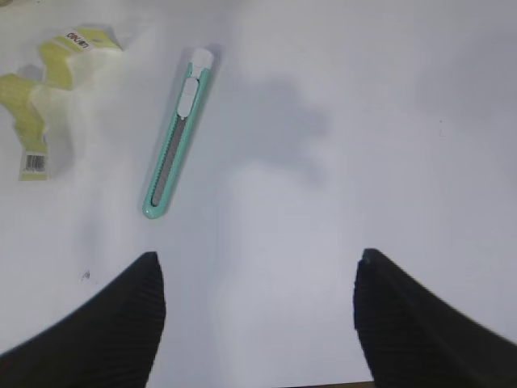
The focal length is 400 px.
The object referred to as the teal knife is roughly 5.0in long.
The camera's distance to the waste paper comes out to 10.9in.
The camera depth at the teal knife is 11.2in.
